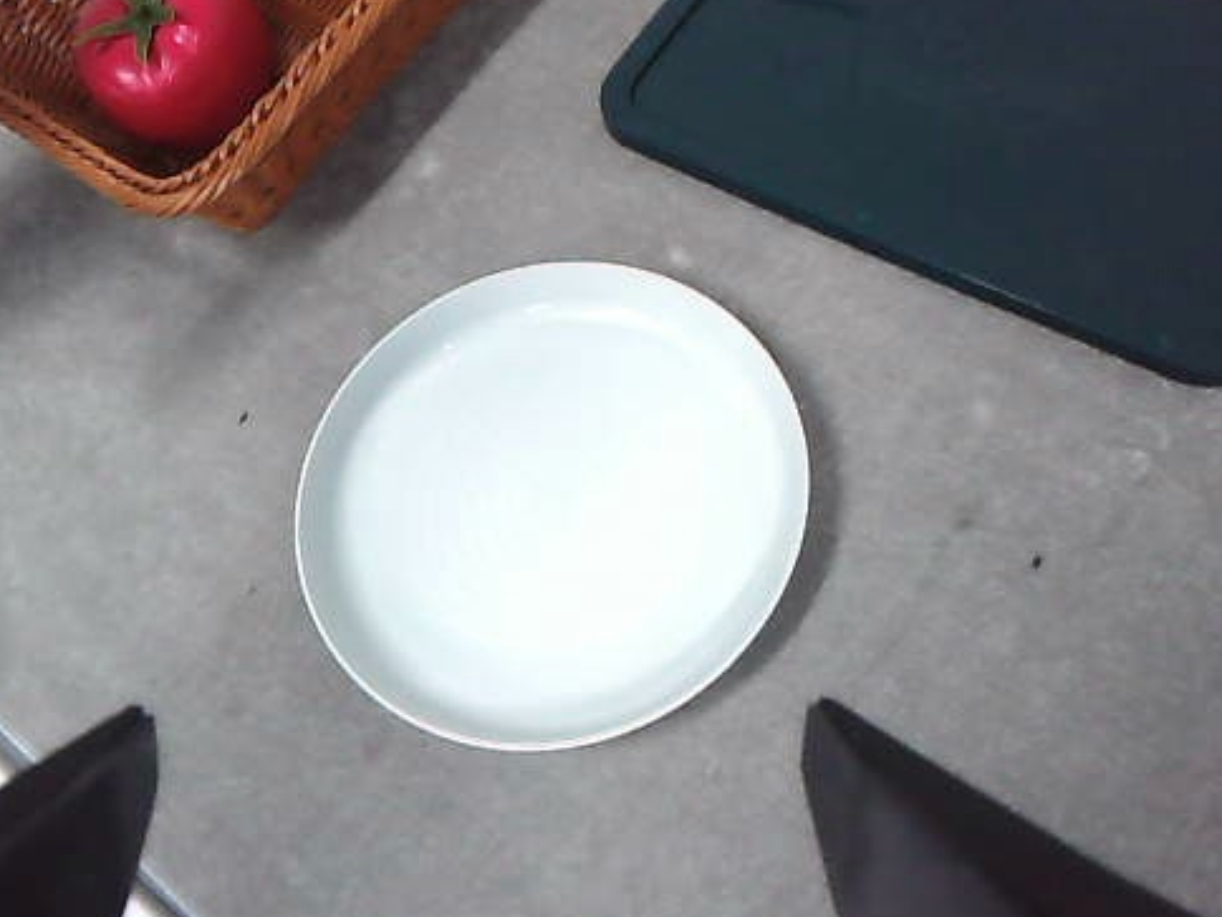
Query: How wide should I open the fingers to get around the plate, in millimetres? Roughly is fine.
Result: 185 mm
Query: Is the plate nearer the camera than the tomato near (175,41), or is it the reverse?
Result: the plate
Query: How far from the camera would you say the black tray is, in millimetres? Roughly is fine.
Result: 427 mm
